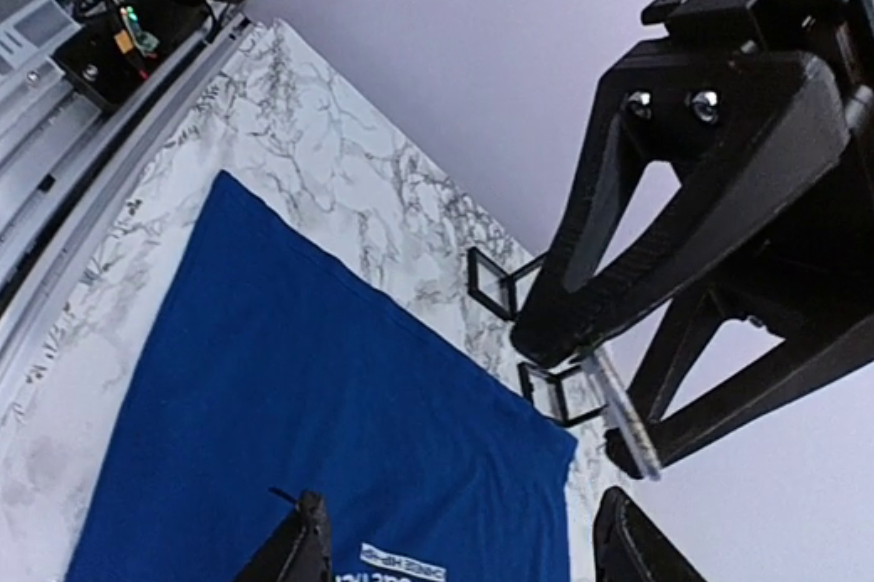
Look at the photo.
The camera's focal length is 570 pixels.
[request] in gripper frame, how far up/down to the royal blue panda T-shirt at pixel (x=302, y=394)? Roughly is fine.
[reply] The TCP, moving up or down in the gripper's own frame to center on the royal blue panda T-shirt at pixel (x=302, y=394), needs to go 18 centimetres down.
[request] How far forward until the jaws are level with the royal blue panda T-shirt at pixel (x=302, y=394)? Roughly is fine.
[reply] In the pointing direction, the distance still to close between the jaws and the royal blue panda T-shirt at pixel (x=302, y=394) is 23 centimetres.
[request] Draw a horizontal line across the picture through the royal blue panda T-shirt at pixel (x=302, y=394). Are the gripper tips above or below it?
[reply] The gripper tips appear below the royal blue panda T-shirt at pixel (x=302, y=394) in the picture.
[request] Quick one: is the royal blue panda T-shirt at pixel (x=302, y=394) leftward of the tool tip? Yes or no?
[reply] yes
